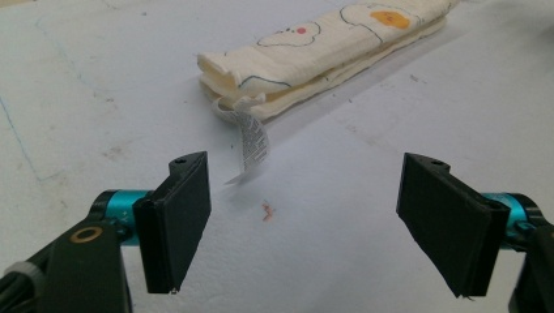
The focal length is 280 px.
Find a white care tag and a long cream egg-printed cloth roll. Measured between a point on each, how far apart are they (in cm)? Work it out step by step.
White care tag: at (255, 141), depth ≈ 17.6 cm
Long cream egg-printed cloth roll: at (302, 60), depth ≈ 20.8 cm
Difference in the image plane ≈ 6.9 cm
Depth difference = 20.8 − 17.6 = 3.2 cm
Straight-line distance = √(difference in the image plane² + depth difference²) = √(6.9² + 3.2²) = 7.6 cm
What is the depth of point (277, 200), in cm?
16.3
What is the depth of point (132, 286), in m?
0.13
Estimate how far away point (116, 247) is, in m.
0.06
